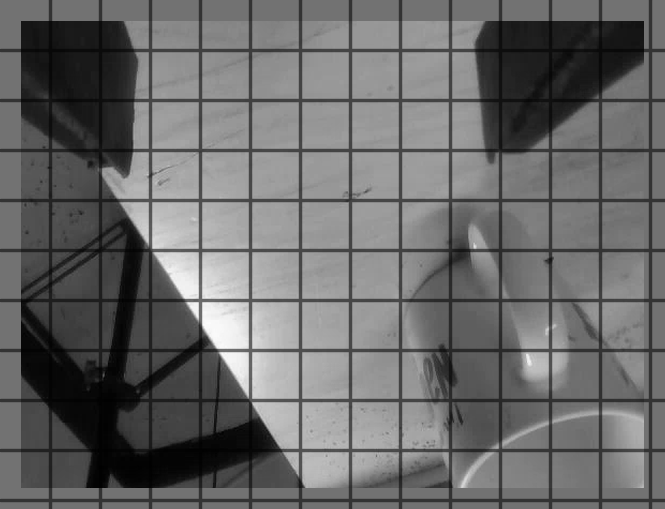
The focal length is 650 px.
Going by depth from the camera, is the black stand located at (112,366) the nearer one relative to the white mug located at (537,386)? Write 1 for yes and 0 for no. 0
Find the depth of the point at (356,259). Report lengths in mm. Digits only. 289
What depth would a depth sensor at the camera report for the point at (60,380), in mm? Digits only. 1260
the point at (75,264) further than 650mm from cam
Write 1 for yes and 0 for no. 1
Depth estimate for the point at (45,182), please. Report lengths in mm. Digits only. 1033
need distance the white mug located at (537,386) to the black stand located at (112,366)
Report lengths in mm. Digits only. 661
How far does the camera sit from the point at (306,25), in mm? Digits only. 222
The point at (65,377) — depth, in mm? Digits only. 1285
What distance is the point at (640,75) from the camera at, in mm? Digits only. 255
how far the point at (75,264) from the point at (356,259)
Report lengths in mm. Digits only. 958
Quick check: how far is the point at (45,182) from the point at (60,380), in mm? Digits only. 430
